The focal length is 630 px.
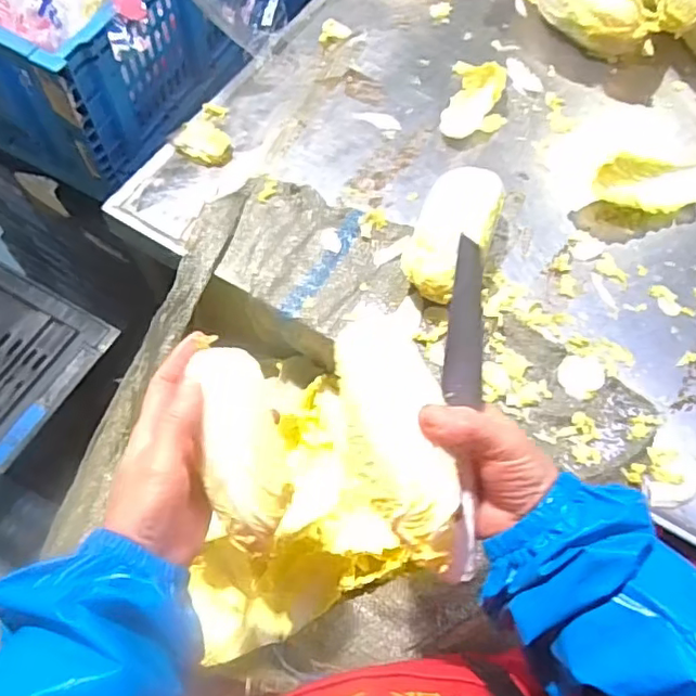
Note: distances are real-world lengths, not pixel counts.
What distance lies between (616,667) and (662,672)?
0.073 feet

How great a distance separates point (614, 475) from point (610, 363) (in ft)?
0.361

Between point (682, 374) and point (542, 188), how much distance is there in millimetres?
239

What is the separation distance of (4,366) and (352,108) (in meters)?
0.532

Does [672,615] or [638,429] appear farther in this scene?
[638,429]

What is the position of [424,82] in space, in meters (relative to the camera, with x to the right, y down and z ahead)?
(0.089, -0.310, 0.735)

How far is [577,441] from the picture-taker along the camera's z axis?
1.839ft

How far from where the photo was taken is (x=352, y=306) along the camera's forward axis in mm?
615

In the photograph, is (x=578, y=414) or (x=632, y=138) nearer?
(x=578, y=414)

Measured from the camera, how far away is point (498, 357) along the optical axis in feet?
1.936

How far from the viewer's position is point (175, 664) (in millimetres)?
340

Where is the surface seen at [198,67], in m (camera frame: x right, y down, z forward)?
(-0.180, -0.339, 0.761)

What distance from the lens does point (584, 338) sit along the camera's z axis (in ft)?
1.983

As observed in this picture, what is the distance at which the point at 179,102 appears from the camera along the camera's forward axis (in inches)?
29.89

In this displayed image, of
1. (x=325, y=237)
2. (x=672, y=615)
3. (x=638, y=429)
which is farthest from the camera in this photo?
(x=325, y=237)

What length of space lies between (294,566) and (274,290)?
0.260 meters

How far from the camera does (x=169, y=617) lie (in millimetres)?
351

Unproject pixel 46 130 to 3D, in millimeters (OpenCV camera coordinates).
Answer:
(-326, -235, 680)

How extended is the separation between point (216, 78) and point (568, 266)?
48.9 centimetres

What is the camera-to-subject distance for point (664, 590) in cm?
32.0

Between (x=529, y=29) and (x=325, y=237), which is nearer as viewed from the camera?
(x=325, y=237)

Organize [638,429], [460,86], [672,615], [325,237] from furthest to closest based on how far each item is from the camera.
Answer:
[460,86], [325,237], [638,429], [672,615]

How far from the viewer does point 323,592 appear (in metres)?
0.562
